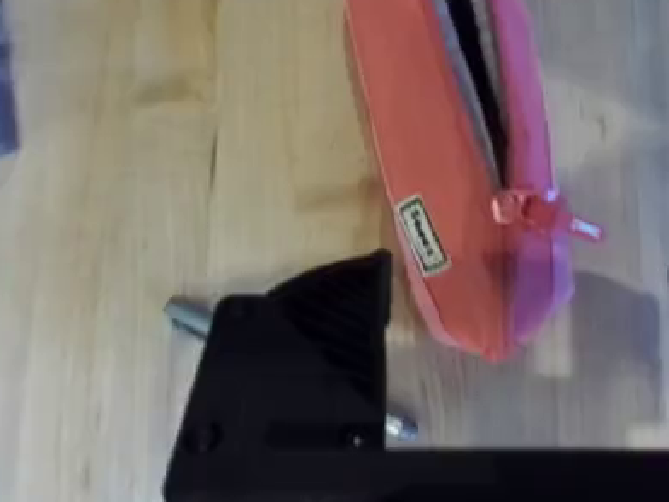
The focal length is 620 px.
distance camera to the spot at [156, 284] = 34cm
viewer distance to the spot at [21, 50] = 37cm
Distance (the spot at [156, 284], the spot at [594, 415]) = 24cm
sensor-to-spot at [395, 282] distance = 32cm
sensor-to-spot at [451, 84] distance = 24cm
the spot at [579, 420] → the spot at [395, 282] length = 12cm
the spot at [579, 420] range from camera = 30cm
